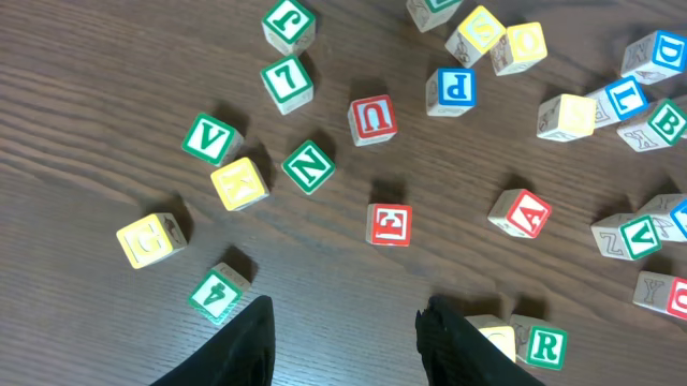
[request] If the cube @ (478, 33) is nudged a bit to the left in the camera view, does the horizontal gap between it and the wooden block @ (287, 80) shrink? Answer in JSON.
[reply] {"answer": "yes"}
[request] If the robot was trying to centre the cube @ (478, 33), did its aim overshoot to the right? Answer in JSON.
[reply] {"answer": "no"}
